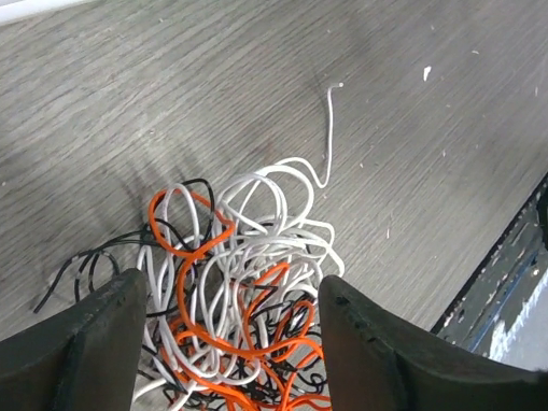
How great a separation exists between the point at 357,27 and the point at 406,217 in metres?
0.131

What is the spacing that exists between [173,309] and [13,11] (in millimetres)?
110

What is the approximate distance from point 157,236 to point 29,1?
94 millimetres

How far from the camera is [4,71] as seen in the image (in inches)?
5.68

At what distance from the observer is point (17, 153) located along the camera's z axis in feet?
0.494

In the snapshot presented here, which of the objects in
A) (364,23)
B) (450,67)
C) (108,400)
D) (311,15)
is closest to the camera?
(108,400)

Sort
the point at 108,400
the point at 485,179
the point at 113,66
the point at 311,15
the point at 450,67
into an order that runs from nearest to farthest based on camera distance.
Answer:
the point at 108,400 → the point at 113,66 → the point at 311,15 → the point at 450,67 → the point at 485,179

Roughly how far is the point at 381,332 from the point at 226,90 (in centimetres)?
14.3

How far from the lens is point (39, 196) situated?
0.157 metres

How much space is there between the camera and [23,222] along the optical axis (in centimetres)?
15.5

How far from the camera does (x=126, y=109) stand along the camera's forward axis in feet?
0.573

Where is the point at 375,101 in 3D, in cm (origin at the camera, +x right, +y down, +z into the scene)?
(5.8, -6.0, 27.9)

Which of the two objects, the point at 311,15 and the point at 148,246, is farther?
the point at 311,15

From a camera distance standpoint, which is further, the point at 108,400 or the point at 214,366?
the point at 214,366

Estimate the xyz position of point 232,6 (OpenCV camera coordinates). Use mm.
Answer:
(-18, -84, 200)

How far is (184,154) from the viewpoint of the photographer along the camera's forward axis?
19.5 cm

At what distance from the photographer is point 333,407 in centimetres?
12.0

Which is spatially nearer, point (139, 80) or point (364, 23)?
point (139, 80)

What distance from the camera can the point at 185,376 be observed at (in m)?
0.167

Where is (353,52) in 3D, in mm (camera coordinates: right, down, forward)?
(42, -83, 258)

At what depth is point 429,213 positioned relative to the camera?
34.4 centimetres

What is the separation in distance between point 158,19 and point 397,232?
0.692ft

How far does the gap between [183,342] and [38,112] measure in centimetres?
9.8
